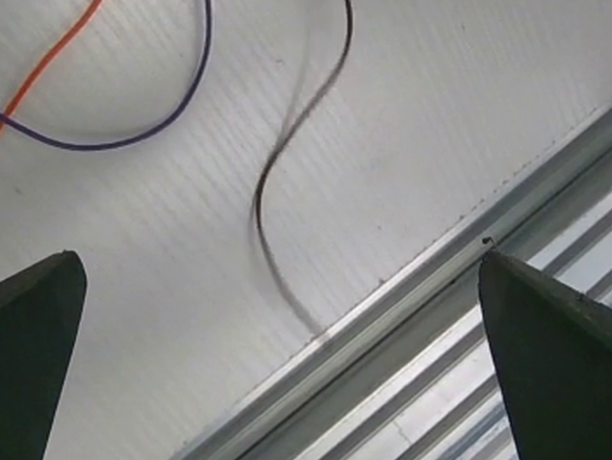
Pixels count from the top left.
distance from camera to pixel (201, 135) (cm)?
23.6 centimeters
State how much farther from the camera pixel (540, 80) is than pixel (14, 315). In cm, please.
17.6 centimeters
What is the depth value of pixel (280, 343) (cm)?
27.5 centimeters
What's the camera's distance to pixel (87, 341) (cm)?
24.1 centimeters
